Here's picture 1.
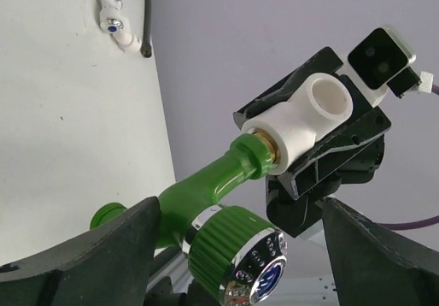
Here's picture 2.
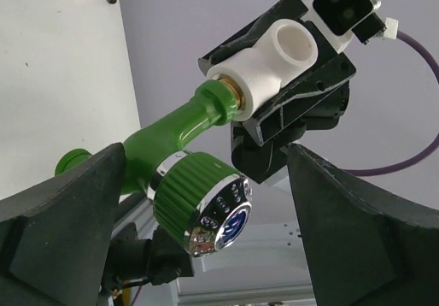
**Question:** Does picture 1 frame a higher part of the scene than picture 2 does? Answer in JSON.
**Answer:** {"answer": "yes"}

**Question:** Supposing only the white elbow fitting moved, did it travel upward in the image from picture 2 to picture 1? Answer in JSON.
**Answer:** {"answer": "no"}

